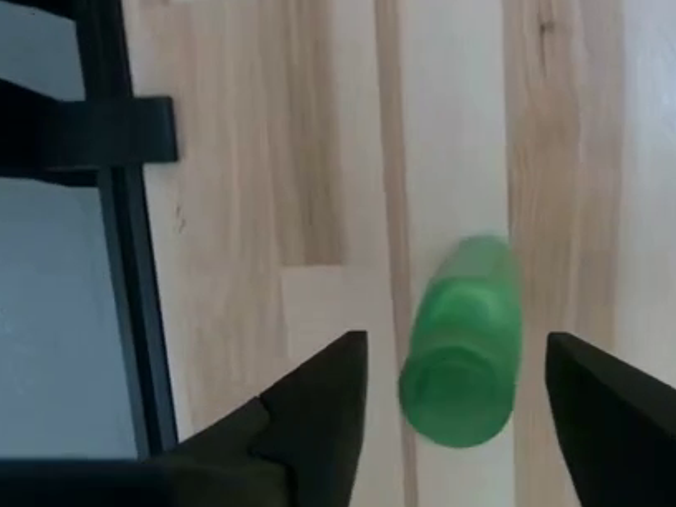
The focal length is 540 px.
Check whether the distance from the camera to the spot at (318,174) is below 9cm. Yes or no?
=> No
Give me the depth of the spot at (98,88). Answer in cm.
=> 21.3cm
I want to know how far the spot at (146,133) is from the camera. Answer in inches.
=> 8.3in
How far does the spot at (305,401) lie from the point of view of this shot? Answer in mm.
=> 74mm
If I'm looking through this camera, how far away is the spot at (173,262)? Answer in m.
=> 0.218m
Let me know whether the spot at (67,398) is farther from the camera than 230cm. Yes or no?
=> No
